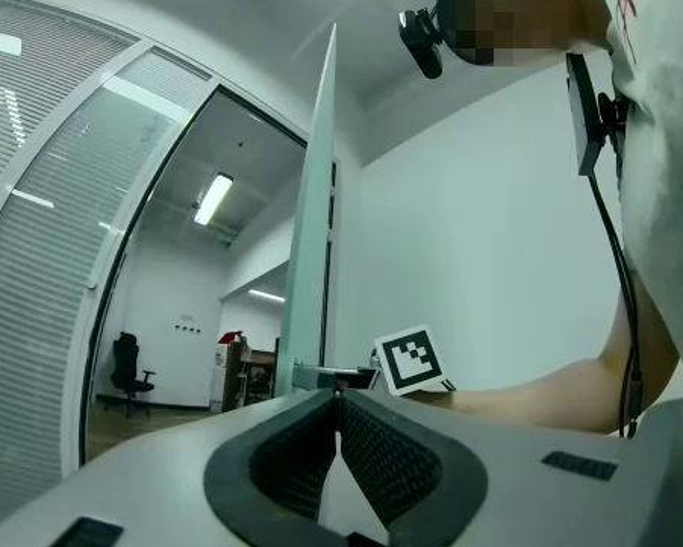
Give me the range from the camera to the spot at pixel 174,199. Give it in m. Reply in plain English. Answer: I'd say 3.16 m.
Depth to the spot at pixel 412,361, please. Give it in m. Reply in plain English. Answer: Roughly 0.23 m from the viewpoint.
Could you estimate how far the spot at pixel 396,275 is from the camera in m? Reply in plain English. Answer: The camera is 1.18 m from the spot at pixel 396,275.
